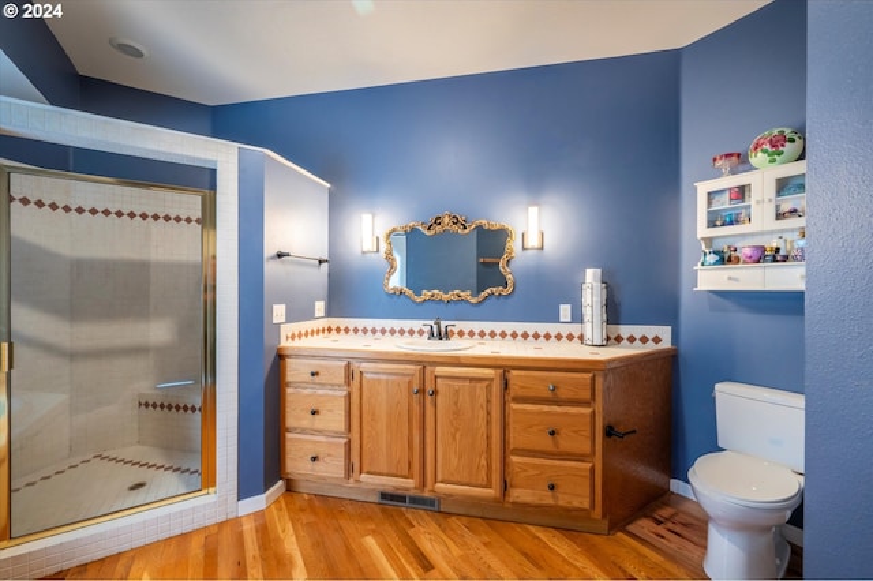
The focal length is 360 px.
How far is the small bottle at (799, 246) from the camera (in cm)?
166.2
